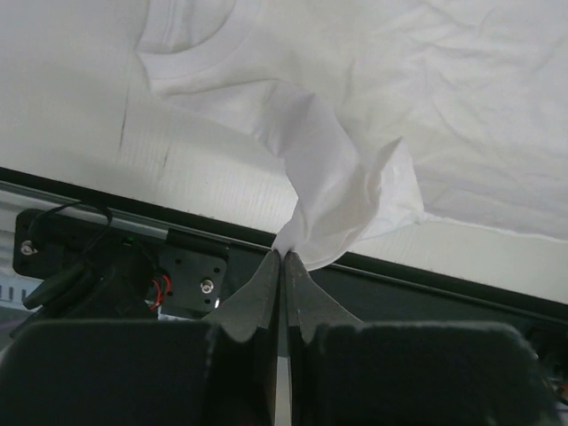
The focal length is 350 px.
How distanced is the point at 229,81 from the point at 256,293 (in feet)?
0.81

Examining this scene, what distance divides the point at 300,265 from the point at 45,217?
0.31 meters

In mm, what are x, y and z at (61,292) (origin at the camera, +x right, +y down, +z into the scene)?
(-145, 48, 222)

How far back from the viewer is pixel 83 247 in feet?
1.10

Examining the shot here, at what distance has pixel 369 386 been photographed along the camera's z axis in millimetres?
29

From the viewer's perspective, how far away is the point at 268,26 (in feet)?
0.93

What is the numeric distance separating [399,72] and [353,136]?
6.8 cm

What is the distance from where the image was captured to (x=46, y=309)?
8.73 inches

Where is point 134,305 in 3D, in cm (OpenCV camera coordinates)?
(-10.7, 6.1, 24.4)

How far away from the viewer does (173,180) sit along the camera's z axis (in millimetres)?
330

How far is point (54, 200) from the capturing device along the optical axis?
1.056 ft

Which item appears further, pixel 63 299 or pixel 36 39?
pixel 36 39

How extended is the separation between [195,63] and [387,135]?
0.602 ft

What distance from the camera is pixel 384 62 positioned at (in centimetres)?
30.3

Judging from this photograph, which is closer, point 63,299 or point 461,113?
point 63,299

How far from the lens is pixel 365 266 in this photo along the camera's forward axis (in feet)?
1.28

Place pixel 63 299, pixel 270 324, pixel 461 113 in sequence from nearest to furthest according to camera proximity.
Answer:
1. pixel 270 324
2. pixel 63 299
3. pixel 461 113

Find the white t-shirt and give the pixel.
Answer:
(336, 204)
